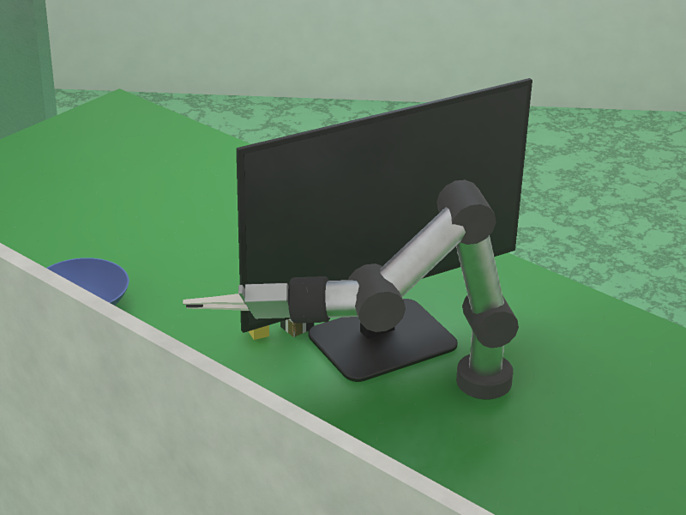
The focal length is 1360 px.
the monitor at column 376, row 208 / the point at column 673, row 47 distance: 2.78 m
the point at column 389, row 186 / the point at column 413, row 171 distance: 0.05 m
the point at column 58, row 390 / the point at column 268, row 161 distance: 0.55 m
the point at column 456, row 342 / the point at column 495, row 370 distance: 0.14 m
